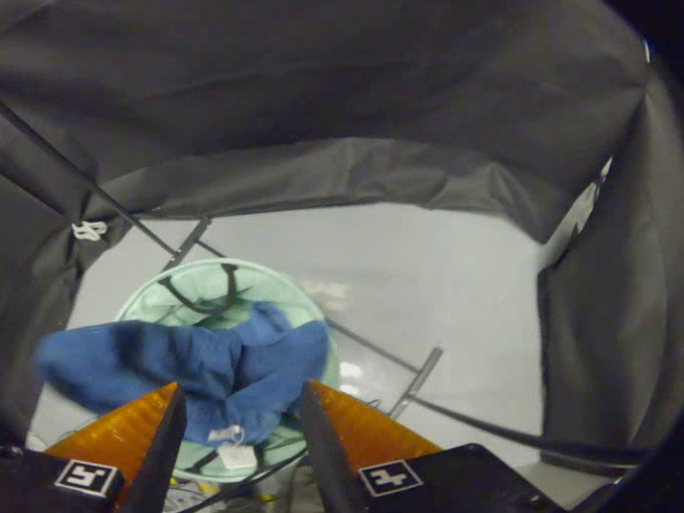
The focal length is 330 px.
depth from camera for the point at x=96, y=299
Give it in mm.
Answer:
around 1008 mm
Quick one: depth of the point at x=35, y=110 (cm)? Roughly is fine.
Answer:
around 44 cm
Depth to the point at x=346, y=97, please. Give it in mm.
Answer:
around 678 mm
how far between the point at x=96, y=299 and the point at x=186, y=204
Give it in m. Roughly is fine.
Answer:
around 0.59 m
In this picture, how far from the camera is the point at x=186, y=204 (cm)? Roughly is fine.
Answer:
around 108 cm
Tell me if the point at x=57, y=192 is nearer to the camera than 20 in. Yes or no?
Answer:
no
